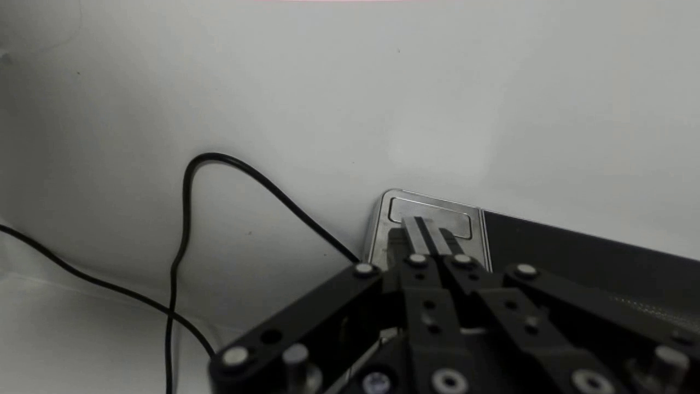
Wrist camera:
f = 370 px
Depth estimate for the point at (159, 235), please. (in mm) 416
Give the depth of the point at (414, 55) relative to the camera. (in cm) 24.4
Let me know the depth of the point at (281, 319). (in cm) 9.6
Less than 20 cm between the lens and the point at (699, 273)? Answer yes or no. no
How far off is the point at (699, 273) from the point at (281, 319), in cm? 32.6
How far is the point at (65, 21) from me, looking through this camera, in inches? 10.9
